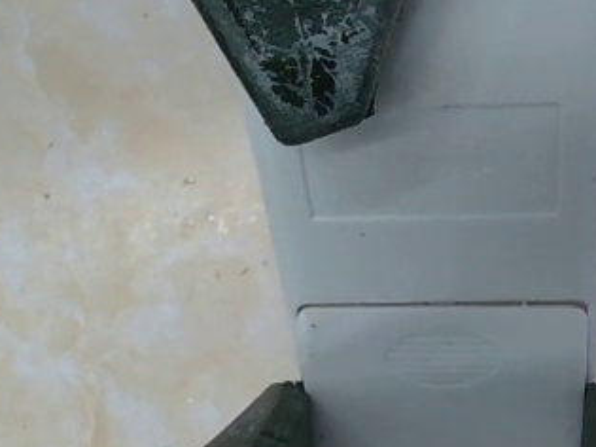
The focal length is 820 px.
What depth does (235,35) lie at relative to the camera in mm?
102

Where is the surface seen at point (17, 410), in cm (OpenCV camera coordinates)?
(-8.2, 5.6, 26.3)

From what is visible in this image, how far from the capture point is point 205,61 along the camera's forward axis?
253mm

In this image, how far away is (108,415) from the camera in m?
0.258

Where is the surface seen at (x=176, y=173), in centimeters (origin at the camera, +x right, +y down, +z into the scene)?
(-3.4, -1.4, 25.5)

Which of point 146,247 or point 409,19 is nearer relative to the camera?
point 409,19

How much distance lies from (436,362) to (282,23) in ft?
0.207

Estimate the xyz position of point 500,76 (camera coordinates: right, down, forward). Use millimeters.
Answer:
(28, -20, 110)

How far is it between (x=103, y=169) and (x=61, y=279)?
35 millimetres

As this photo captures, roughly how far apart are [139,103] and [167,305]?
0.060 meters

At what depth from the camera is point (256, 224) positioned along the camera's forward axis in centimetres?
25.1

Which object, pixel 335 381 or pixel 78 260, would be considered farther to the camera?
pixel 78 260

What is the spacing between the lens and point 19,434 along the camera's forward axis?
0.263m

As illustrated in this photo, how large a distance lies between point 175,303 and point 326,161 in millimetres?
143

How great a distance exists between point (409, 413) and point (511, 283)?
3.1 cm

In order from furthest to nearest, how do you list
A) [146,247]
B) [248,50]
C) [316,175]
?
[146,247] > [316,175] > [248,50]

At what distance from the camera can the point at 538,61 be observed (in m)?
0.108

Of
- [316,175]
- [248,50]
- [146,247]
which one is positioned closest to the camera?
[248,50]

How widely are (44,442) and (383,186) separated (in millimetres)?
179

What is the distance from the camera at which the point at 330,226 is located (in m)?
0.127

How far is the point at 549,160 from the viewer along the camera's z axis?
115mm

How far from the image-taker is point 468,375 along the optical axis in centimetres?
13.4
